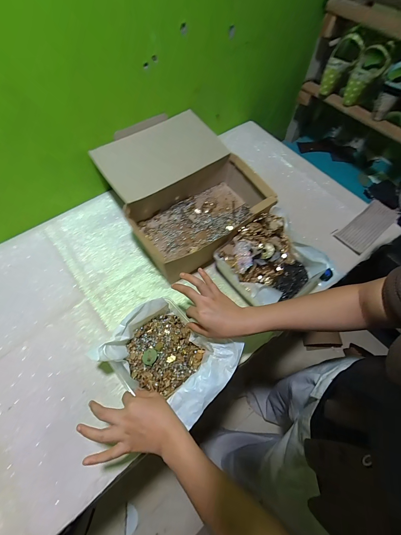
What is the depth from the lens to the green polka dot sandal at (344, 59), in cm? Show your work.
Edges: (358, 33), (320, 96)
Real size across the view ≈ 21.9 cm
Size in the image = √((358 − 320)² + (96 − 33)²) = 74 px
Focal length ≈ 240 px
Distance = focal length × real size ÷ size in the image = 240 × 21.9 ÷ 74 = 71.0 cm
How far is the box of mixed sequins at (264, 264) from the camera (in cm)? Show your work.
Edges: (242, 226), (306, 294)
Real size across the view ≈ 22.0 cm
Size in the image = √((306 − 242)² + (294 − 226)²) = 93 px
Distance = focal length × real size ÷ size in the image = 240 × 22.0 ÷ 93 = 56.8 cm
